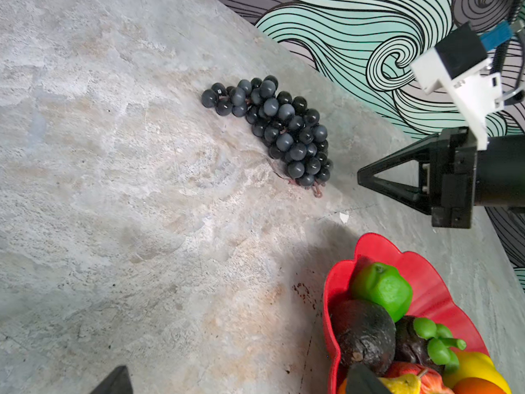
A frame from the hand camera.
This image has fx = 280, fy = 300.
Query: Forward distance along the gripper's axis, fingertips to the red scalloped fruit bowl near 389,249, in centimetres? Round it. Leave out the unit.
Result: 19
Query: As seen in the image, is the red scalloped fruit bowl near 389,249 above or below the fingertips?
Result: above
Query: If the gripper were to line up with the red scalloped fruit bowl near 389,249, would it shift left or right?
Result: right
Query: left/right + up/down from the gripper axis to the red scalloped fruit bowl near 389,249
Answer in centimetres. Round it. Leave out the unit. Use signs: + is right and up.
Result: [17, -8]
